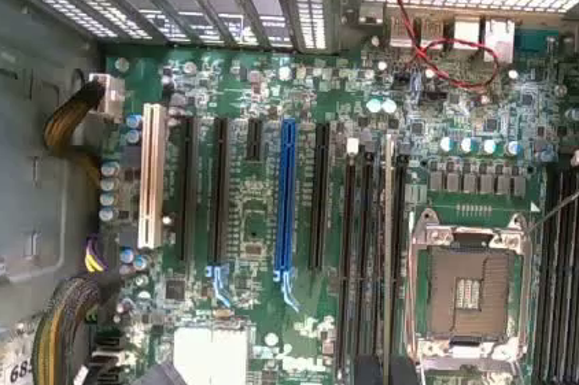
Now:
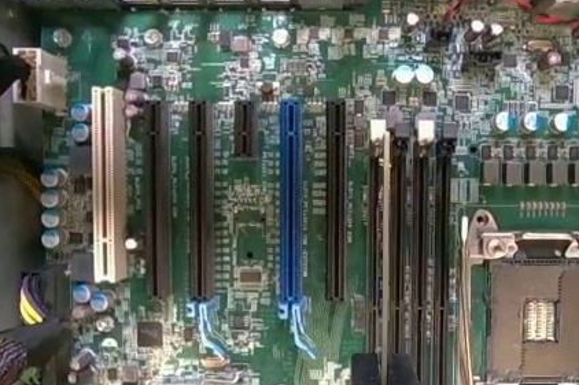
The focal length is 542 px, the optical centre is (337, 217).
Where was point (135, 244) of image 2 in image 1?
[169, 221]
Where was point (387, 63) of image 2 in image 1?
[363, 96]
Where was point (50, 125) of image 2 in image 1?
[109, 129]
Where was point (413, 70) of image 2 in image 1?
[381, 103]
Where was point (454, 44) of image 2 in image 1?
[413, 84]
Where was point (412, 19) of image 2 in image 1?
[381, 66]
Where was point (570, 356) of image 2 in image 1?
[489, 322]
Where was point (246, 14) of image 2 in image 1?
[259, 54]
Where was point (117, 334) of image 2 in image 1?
[150, 289]
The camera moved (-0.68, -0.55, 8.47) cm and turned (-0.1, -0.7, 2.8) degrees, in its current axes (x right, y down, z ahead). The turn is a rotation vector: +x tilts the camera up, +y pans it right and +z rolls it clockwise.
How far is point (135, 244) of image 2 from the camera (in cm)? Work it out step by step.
In image 1: (169, 221)
Lens distortion: small
With the camera's turn undone = (169, 221) rotated by (0.1, 0.7, -2.8) degrees = (177, 228)
Parallax in x = 177 - 135 = 42 px
Pixels from centre = 177 - 337 = -160 px
Depth = (focal length * move right - pixels from centre * move ahead) / parallax = (542 * (-0.68) - (-160) * 8.47) / 42 = (-368.56 - (-1355.2)) / 42 = 986.64 / 42 = 23.5 cm
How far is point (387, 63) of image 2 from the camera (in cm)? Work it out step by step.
In image 1: (363, 96)
Lens distortion: small
With the camera's turn undone = (363, 96) rotated by (0.1, 0.7, -2.8) degrees = (364, 94)
Parallax in y = 94 - 63 = 31 px
Pixels from centre = 94 - 217 = -123 px
Depth = (focal length * move down - pixels from centre * move ahead) / parallax = (542 * (-0.55) - (-123) * 8.47) / 31 = (-298.1 - (-1041.81)) / 31 = 743.71 / 31 = 24.0 cm
